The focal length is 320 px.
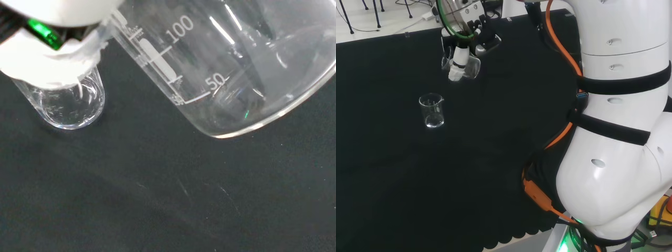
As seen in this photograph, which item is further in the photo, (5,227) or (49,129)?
(49,129)

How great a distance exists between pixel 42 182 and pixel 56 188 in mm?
14

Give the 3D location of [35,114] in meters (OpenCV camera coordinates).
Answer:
(-0.128, -0.012, 0.308)

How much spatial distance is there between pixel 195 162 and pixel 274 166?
0.241 feet

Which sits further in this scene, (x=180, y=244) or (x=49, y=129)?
(x=49, y=129)

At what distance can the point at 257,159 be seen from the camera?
30.2 cm

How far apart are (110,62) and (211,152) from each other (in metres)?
0.14

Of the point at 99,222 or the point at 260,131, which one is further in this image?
the point at 260,131

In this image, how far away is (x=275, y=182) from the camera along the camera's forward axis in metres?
0.29

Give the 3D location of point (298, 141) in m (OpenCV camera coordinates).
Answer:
(0.124, 0.015, 0.312)

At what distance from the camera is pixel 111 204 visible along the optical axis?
27.8 cm

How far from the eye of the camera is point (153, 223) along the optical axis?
0.27m

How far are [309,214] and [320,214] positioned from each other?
0.01 metres

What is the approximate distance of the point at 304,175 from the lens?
0.30 meters

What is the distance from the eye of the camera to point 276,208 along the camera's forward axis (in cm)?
28.5

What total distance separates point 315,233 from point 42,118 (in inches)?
10.52

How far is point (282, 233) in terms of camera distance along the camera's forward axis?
27.7cm

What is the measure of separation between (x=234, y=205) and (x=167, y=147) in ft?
0.26

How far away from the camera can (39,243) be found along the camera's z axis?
0.26 m

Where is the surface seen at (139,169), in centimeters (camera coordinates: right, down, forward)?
(-2.8, 3.9, 29.2)

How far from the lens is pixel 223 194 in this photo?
0.944 feet
